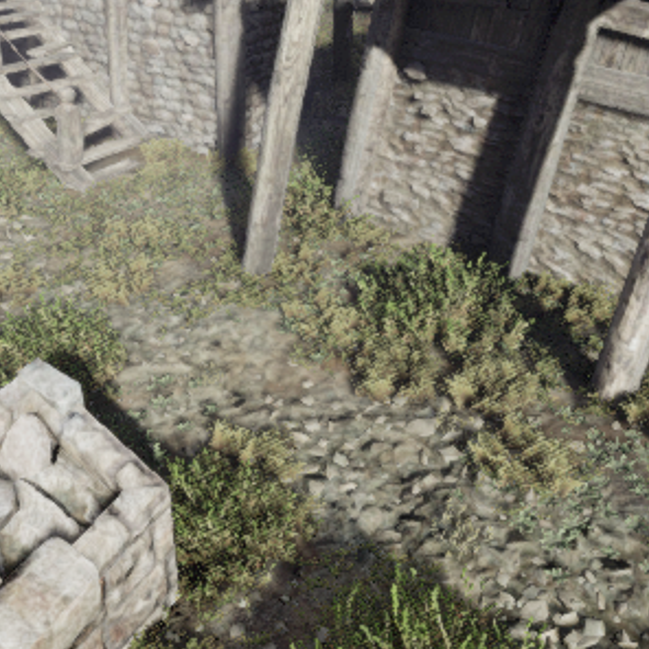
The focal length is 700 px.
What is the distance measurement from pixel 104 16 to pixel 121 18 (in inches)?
21.3

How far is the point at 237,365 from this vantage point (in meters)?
8.28

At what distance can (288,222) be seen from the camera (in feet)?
34.8

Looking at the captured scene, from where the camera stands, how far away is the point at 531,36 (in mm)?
8523

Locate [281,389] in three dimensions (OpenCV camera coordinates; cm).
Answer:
(-50, 67, 798)

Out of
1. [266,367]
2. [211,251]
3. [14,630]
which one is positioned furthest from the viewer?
[211,251]

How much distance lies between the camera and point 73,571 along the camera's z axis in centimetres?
444

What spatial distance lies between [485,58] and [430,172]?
179cm

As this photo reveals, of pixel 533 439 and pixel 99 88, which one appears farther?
pixel 99 88

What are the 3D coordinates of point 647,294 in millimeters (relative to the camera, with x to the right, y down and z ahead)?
(2967, -323, 6687)

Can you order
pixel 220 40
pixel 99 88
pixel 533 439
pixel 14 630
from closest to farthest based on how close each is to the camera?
1. pixel 14 630
2. pixel 533 439
3. pixel 220 40
4. pixel 99 88

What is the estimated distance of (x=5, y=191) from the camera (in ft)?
36.8

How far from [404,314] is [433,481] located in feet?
7.07

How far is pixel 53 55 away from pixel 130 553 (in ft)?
37.5

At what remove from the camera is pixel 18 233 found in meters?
10.7

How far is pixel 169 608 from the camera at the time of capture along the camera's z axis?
18.4ft

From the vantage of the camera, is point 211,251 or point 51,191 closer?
point 211,251

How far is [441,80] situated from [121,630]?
766 cm

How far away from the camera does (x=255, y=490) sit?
6.56 meters

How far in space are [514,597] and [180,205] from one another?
8.10 m

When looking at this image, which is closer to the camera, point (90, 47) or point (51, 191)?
point (51, 191)

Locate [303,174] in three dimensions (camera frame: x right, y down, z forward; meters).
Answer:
(-0.37, -2.58, 11.60)

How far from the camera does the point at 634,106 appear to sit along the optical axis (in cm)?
816
